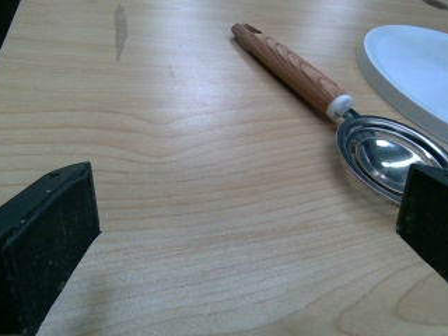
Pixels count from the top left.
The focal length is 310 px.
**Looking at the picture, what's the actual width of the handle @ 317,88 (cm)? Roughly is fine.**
2 cm

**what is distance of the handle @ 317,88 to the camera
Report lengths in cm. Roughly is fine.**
20 cm

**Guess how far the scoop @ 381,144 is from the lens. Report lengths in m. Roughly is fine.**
0.18 m

